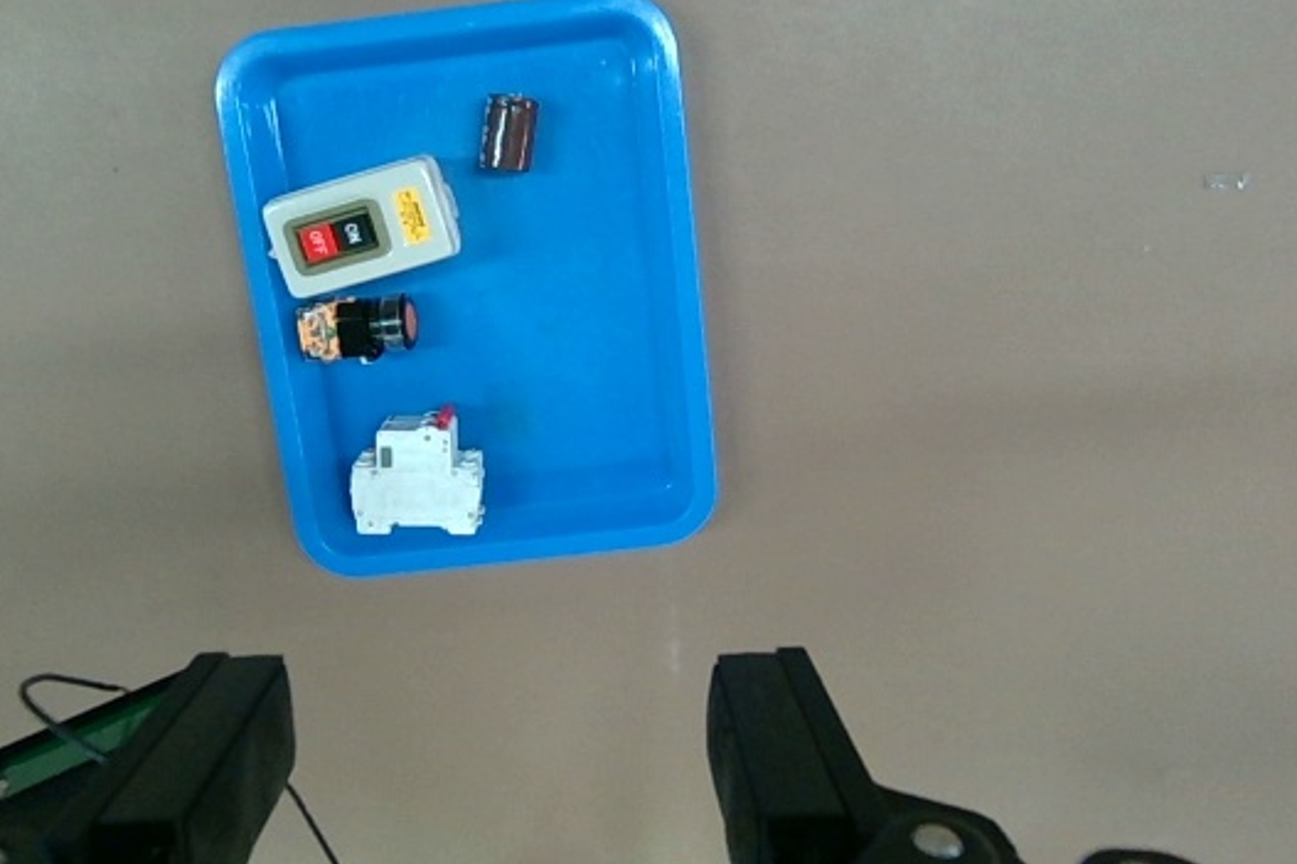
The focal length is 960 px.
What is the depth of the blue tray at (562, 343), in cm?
56.9
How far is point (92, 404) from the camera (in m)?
0.605
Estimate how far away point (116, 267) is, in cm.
58.7
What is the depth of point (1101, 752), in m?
0.661
